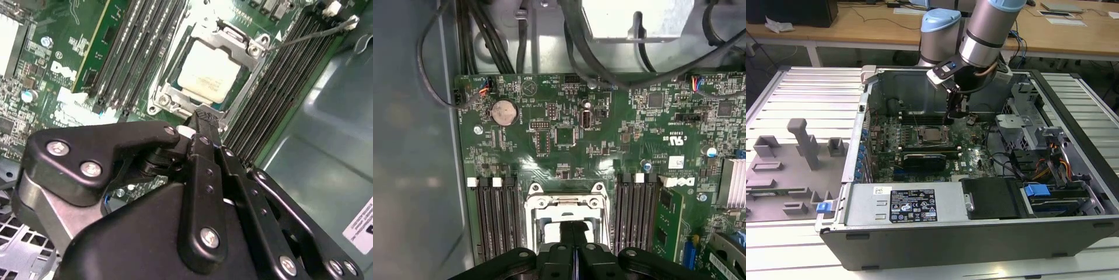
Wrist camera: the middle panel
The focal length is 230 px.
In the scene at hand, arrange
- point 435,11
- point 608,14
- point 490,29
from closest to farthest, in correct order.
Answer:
1. point 608,14
2. point 435,11
3. point 490,29

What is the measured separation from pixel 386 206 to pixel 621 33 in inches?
5.55

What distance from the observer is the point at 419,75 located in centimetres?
14.4

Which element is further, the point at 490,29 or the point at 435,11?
the point at 490,29

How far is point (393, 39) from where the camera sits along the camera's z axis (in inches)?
4.80

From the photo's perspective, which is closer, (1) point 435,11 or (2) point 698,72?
(1) point 435,11

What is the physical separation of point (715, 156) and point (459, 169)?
0.721 ft

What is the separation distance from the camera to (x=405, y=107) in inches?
5.19

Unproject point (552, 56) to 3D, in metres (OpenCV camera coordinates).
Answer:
(-0.005, -0.072, 0.193)

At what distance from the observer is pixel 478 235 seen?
0.214 metres

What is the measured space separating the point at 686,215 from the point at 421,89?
23.7 centimetres

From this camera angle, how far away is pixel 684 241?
21.6 centimetres

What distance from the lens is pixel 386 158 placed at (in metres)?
0.117

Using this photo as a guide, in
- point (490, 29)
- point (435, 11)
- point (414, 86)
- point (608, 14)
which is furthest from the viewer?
point (490, 29)

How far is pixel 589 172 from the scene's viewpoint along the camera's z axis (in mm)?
201

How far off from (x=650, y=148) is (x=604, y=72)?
0.090m

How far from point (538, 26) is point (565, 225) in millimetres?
155

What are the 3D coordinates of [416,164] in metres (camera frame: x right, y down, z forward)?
(-0.087, 0.014, 0.142)

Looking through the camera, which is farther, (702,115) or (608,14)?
(702,115)

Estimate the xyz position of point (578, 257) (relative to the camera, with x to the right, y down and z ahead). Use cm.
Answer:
(1.0, 5.6, 11.3)

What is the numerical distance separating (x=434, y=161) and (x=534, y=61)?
11.1cm

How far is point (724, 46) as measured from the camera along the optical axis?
0.528 ft

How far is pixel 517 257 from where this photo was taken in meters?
0.103
